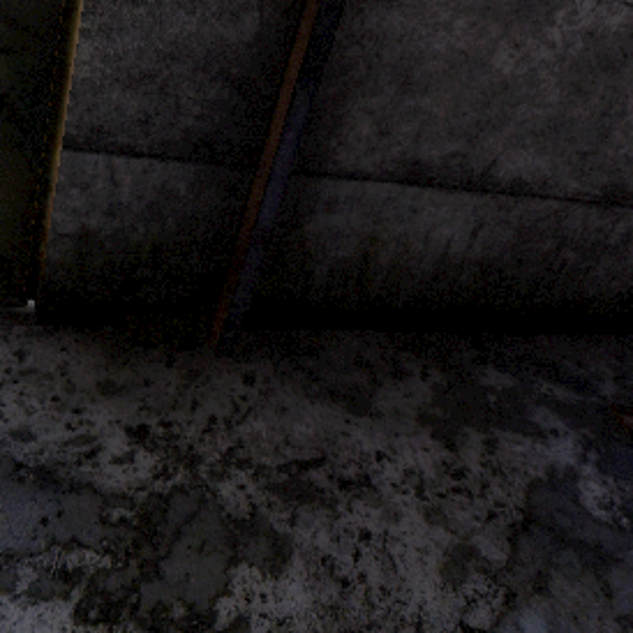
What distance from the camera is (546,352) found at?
18.4 feet

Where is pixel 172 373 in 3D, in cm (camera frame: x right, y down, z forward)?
(-83, 28, 436)

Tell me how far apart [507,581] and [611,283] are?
8.37 feet

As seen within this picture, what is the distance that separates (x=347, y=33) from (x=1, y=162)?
1.94 metres

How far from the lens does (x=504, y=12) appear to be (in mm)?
3779

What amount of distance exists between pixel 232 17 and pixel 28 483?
7.78 feet

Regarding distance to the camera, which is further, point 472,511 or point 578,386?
point 578,386

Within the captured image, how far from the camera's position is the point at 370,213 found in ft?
14.7

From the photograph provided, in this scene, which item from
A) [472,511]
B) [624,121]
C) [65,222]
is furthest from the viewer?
[624,121]

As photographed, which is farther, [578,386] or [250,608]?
[578,386]

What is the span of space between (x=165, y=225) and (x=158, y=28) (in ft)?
3.79

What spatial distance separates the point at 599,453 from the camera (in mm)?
4938

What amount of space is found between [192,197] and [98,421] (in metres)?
1.25

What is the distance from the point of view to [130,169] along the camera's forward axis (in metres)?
3.79

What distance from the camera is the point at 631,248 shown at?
17.8 ft

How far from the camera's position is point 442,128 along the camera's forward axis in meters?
4.19

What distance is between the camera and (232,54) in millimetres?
3500

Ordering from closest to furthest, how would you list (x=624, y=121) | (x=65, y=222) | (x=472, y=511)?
1. (x=65, y=222)
2. (x=472, y=511)
3. (x=624, y=121)

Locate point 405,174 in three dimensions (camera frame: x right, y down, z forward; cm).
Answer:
(53, -87, 434)

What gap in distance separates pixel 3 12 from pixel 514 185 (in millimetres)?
3139

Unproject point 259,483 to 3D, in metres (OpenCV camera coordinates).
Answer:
(-0.29, 0.79, 3.98)

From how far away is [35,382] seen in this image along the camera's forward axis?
4.02 meters
